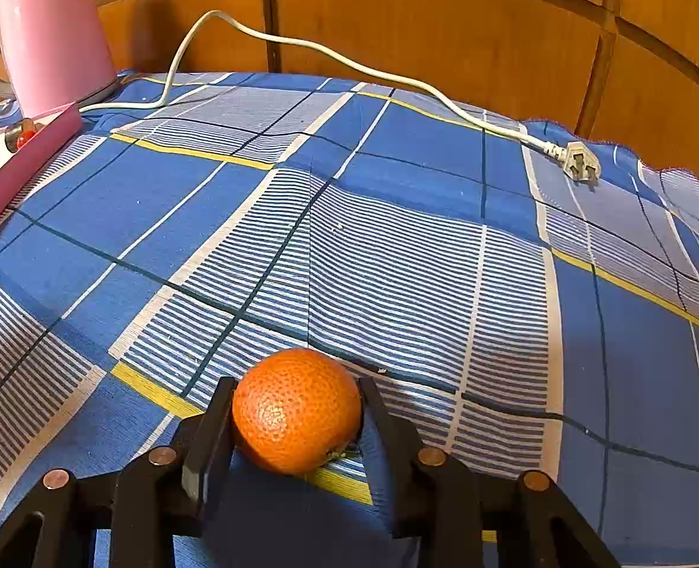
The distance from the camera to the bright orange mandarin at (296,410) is 8.8 centimeters.
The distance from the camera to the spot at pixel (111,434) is 9.9 centimeters.
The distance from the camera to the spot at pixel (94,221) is 17.6 centimeters.
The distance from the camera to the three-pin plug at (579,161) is 25.0 centimeters.
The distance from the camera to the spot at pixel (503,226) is 20.0 centimeters.
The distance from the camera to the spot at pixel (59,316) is 12.9 centimeters.
